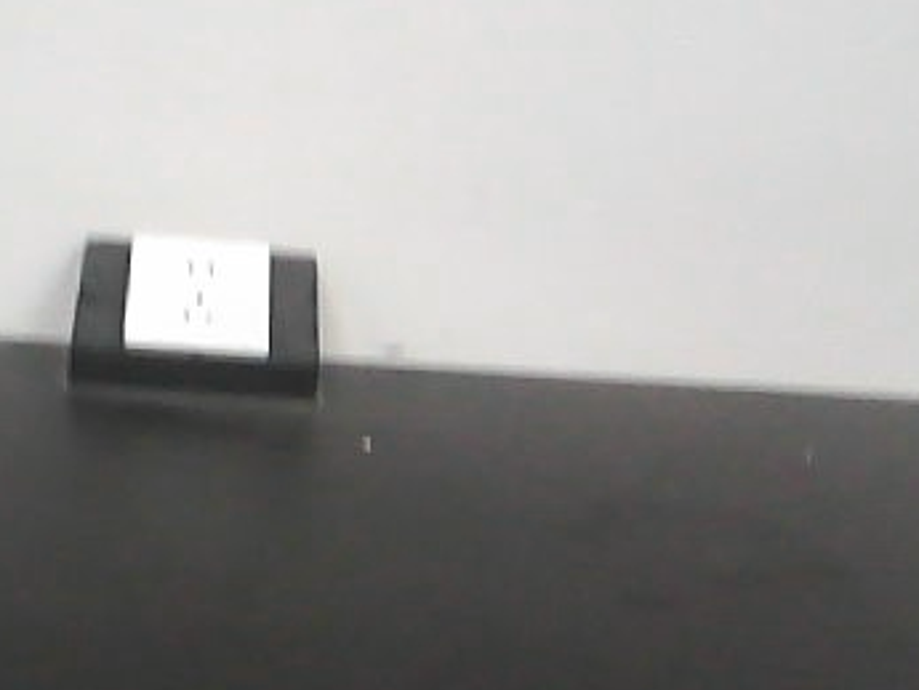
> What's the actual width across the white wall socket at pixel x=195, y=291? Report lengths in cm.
I'd say 8.4 cm.
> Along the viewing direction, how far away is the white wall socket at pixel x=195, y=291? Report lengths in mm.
Roughly 800 mm.
